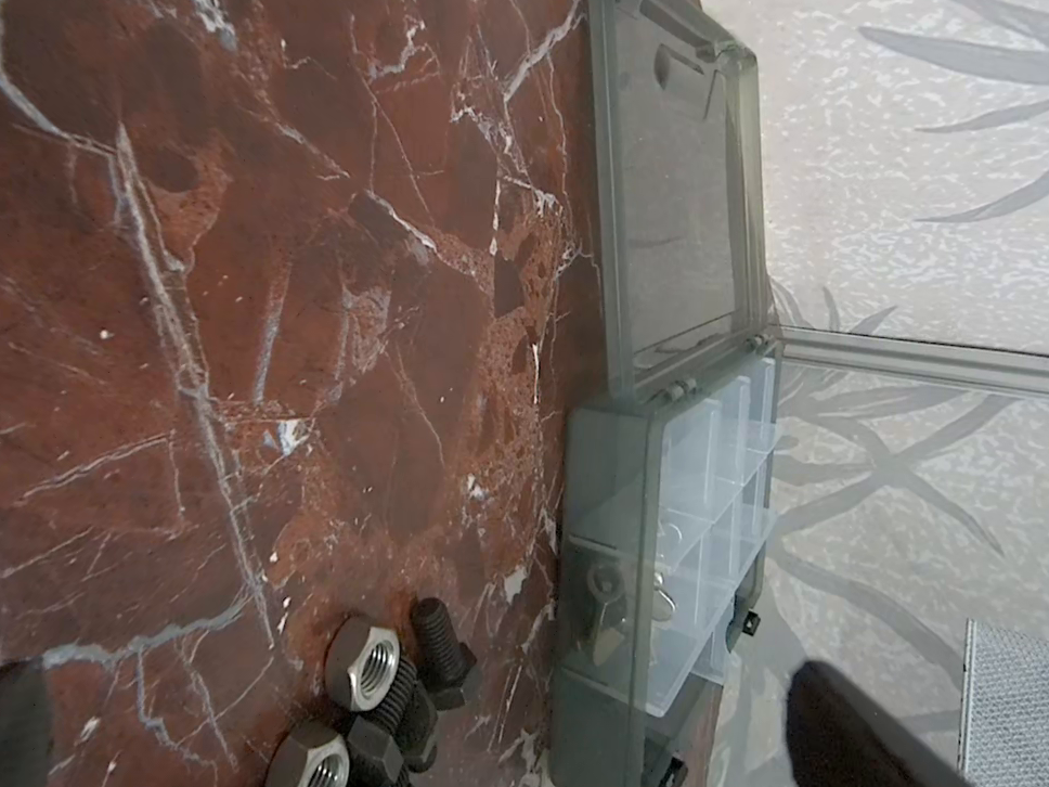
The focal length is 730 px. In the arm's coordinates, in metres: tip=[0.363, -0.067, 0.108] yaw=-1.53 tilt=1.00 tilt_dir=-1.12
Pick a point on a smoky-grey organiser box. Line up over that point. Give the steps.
Smoky-grey organiser box: at (670, 442)
Spot straight below the gripper: (24, 522)
Error right in the picture: about 0.276 m
Error up in the picture: about -0.049 m (measured parallel to the ground, though from here the point appears above the landing spot)
Picture right, in the arm's axes = (cos(yaw), sin(yaw)) = (cos(-1.53), sin(-1.53)) = (0.041, -0.999)
Picture up, in the arm's axes = (-sin(yaw), cos(yaw)) = (0.999, 0.041)
Move = error right * picture right + error up * picture up = 0.276 * (0.041, -0.999) + (-0.049) * (0.999, 0.041) = (-0.038, -0.278) m
New position = tip + move = (0.363, -0.067) + (-0.038, -0.278) = (0.325, -0.345) m
Length of the move = sqrt((-0.038)^2 + (-0.278)^2) = 0.281 m
Lined up already (within 0.02 m)? 0.281 >= 0.02, so no
